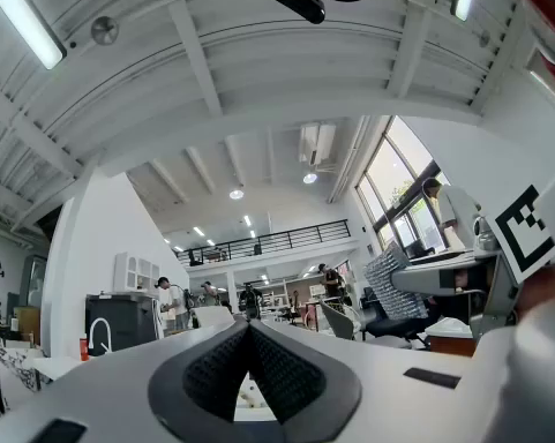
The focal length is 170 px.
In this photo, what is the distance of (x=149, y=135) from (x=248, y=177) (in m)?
5.970

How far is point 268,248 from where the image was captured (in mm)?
6877

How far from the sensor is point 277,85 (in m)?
1.466

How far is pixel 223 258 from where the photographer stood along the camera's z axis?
6.649m

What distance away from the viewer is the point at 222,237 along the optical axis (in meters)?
7.547

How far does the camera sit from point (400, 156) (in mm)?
4156

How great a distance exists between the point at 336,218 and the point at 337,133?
11.163ft

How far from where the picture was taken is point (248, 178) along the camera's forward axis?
725.7 cm

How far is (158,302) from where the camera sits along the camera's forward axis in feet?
4.630

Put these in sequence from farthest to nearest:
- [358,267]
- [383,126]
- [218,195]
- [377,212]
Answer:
[218,195]
[358,267]
[377,212]
[383,126]

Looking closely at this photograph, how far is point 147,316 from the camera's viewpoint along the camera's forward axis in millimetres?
1134

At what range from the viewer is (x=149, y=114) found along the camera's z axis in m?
1.272

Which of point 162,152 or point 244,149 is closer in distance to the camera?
point 162,152

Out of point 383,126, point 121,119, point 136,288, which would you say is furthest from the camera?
point 383,126

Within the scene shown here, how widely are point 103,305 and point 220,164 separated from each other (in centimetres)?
637.4

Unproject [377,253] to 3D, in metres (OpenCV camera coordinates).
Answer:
(3.433, 1.018, 5.665)

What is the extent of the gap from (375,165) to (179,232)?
8274mm

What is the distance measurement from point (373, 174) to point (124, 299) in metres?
6.761

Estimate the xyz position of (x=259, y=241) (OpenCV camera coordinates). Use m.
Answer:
(-0.729, 0.812, 6.968)

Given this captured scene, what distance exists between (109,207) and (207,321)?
8.836 feet

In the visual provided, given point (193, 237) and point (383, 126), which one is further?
point (193, 237)

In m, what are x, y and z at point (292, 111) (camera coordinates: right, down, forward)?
(0.159, -0.988, 1.468)

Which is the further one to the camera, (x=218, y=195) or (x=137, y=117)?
(x=218, y=195)
